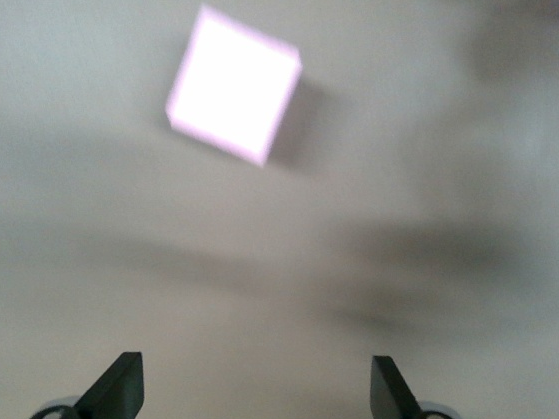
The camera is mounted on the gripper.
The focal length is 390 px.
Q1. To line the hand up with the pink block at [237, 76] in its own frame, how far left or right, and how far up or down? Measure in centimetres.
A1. left by 1.5cm / up by 14.2cm

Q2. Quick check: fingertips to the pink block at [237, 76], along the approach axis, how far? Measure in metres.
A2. 0.065m

